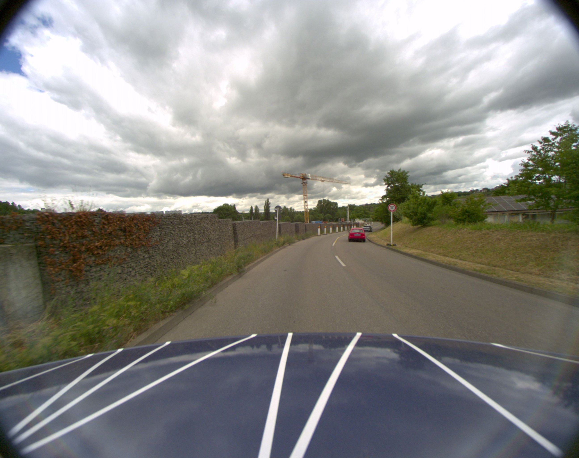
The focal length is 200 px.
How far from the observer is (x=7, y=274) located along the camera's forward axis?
106 inches

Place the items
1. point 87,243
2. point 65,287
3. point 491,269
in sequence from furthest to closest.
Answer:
1. point 491,269
2. point 87,243
3. point 65,287

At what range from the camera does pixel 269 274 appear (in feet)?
23.9

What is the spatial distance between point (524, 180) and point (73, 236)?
15332mm

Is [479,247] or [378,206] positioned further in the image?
[378,206]

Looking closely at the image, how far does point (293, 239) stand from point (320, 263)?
10495mm

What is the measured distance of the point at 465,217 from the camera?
1291 cm

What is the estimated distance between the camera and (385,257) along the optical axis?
36.1 ft

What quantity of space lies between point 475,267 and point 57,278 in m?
11.2

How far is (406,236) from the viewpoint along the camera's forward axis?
1792 cm

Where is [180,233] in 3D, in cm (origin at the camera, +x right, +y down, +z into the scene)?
(-331, 6, 611)

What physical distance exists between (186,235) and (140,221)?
1.74 meters

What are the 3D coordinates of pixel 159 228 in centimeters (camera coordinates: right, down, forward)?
(-340, -6, 526)

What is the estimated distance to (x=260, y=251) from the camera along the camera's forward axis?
10011mm

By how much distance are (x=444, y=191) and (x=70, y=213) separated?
25.3 m

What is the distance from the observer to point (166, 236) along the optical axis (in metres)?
5.51

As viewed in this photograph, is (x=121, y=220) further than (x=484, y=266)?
No

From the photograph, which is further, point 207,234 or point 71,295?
point 207,234

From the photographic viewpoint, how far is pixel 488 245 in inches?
348

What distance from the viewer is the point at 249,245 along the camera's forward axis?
11617 mm

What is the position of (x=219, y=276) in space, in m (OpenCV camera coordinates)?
(-1.62, 1.04, 4.63)

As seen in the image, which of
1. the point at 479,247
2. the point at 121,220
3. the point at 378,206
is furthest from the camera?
the point at 378,206

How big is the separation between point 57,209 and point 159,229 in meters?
1.95
